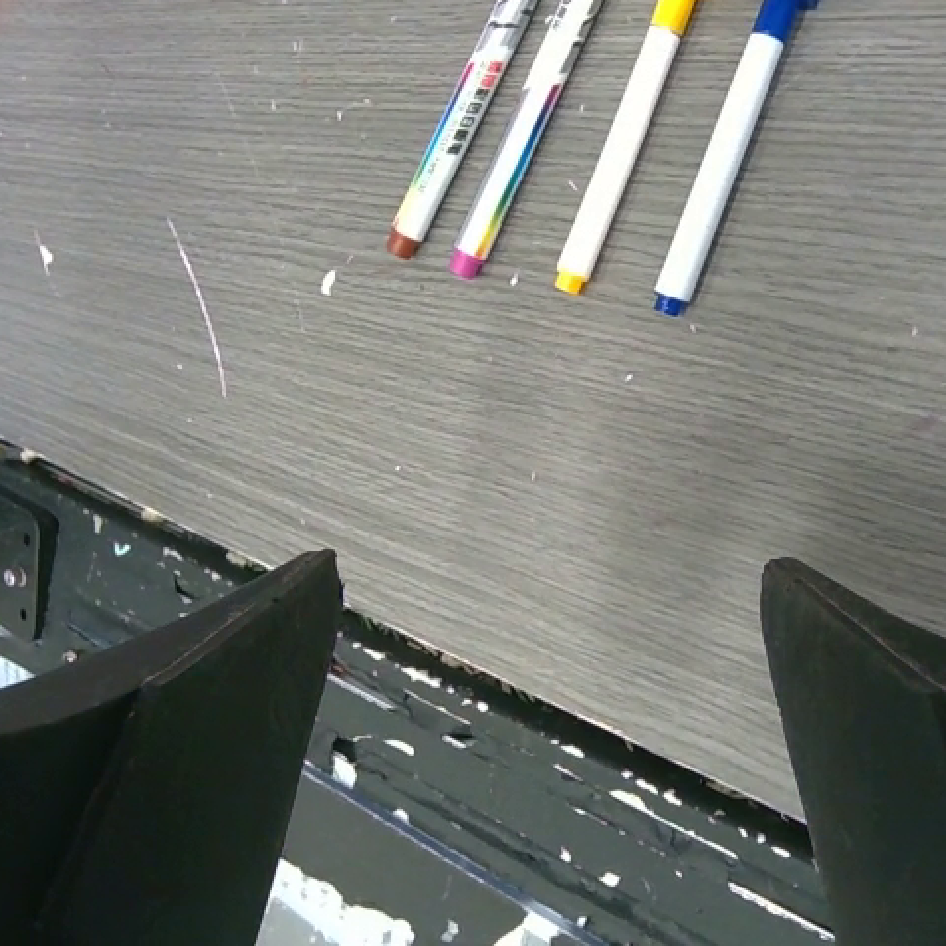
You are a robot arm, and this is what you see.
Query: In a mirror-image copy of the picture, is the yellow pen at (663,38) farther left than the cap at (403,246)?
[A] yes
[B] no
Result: A
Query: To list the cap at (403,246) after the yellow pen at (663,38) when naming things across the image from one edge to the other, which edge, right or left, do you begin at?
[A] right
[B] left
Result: A
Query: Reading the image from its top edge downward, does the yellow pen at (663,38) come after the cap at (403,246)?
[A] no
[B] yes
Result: A
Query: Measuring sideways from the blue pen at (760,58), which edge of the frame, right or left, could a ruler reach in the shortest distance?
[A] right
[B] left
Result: A
